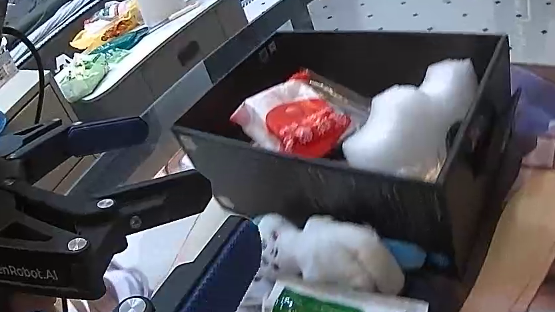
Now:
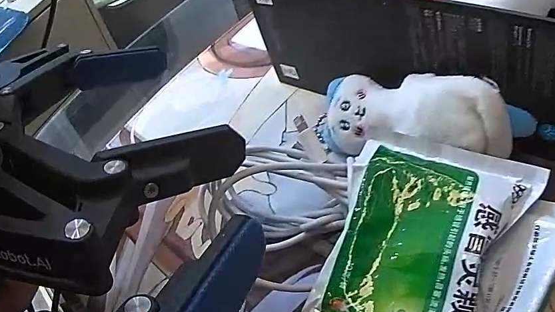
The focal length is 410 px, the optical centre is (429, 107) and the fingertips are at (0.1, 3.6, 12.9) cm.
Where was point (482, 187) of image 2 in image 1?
out of view
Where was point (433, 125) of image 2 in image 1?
[327, 270]
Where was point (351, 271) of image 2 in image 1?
out of view
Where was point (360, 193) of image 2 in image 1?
out of view
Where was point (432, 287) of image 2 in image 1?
out of view
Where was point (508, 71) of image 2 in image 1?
[388, 215]
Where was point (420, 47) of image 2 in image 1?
[315, 195]
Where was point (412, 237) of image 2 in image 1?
out of view
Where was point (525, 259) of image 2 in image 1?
out of view
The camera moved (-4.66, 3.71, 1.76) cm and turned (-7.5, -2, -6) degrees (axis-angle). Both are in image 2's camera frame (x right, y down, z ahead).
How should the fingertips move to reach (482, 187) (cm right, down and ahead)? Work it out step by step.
Match in image 1: out of view, so can't triangulate
Estimated depth ≈ 14.1 cm
Right of the camera = (x - centre x) × depth / focal length = (482 - 429) × 14.1 / 410 = 1.8 cm
Down from the camera = (y - centre y) × depth / focal length = (187 - 107) × 14.1 / 410 = 2.8 cm
Offset = (right, down, depth) - fingertips = (1.8, 2.8, 14.1) - (0.1, 3.6, 12.9) = (1.7, -0.8, 1.2) cm
Would closing now pinch that exact spot? maybe
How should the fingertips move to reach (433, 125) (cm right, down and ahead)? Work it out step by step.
Match in image 1: (327, 270)
Lens distortion: too large to triangulate
Estimated depth ≈ 15.8 cm
Right of the camera = (x - centre x) × depth / focal length = (433 - 429) × 15.8 / 410 = 0.2 cm
Down from the camera = (y - centre y) × depth / focal length = (125 - 107) × 15.8 / 410 = 0.7 cm
Offset = (right, down, depth) - fingertips = (0.2, 0.7, 15.8) - (0.1, 3.6, 12.9) = (0.1, -2.9, 2.9) cm
Would closing now pinch that exact spot? no
